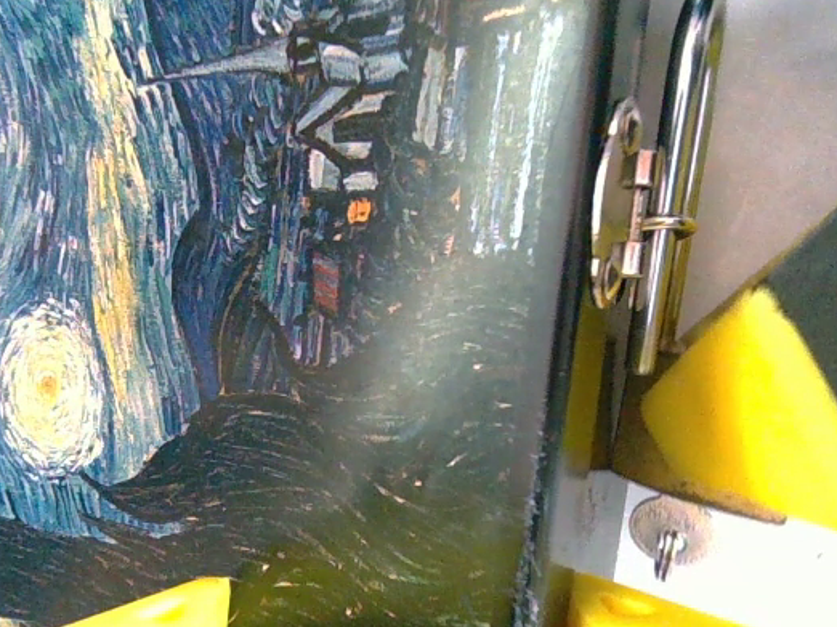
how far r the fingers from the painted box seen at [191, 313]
5.3 centimeters.

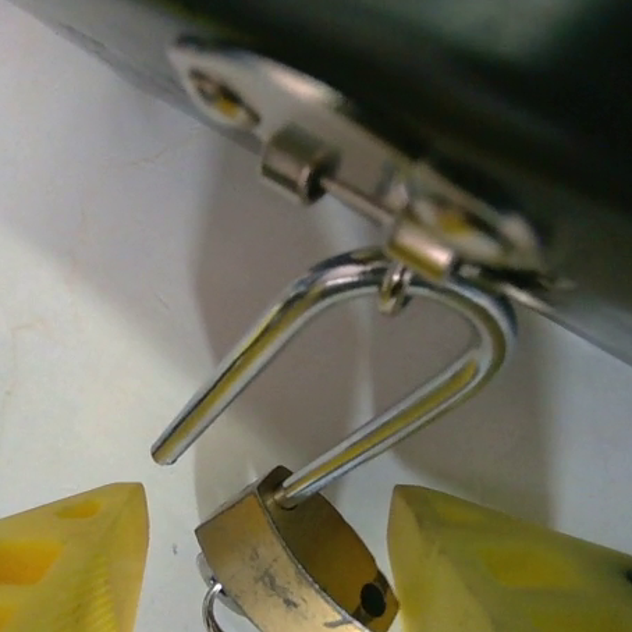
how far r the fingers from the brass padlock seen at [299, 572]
1.2 centimeters.

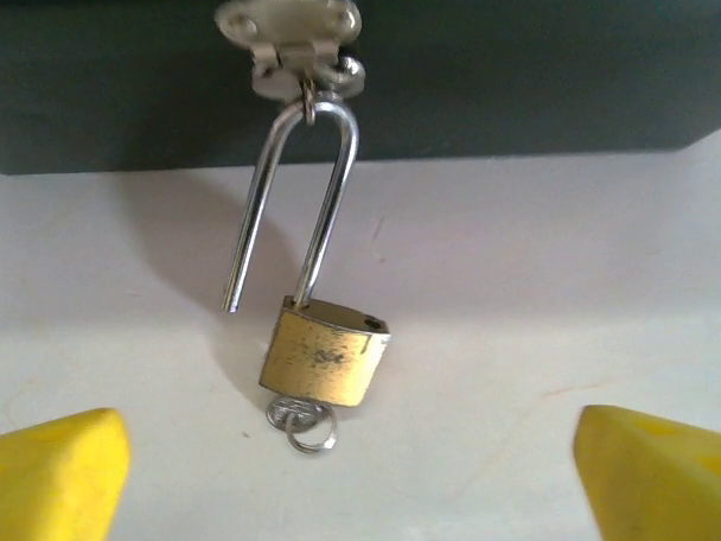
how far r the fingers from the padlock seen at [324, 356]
3.3 centimeters.

